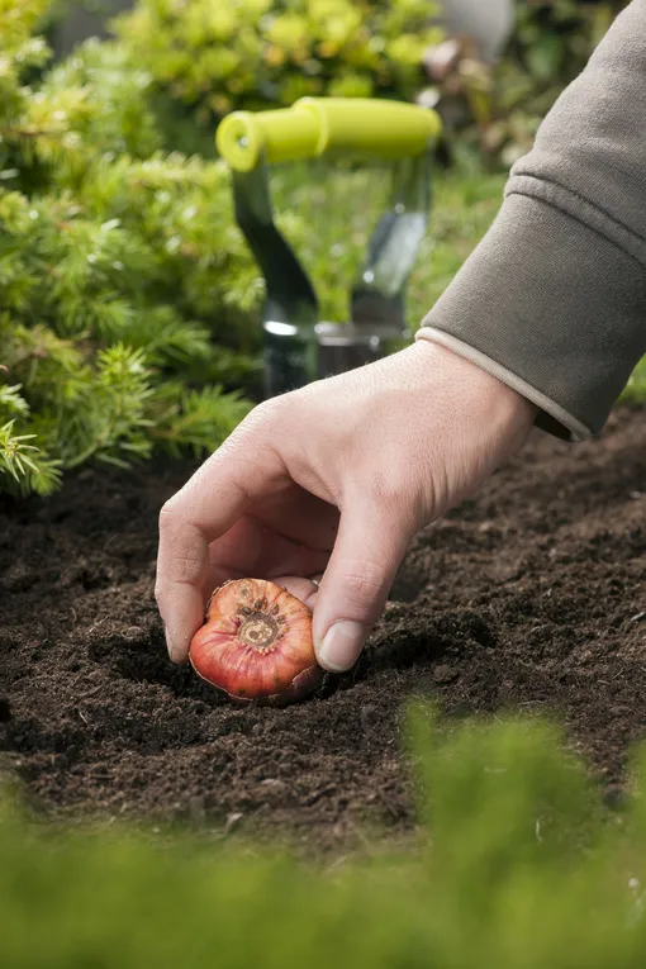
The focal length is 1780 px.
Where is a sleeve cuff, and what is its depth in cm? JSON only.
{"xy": [517, 384], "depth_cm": 67.1}
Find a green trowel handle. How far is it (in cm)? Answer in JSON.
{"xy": [326, 131], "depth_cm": 96.4}
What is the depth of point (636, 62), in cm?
68.7
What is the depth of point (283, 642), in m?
0.677
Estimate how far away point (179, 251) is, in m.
1.046
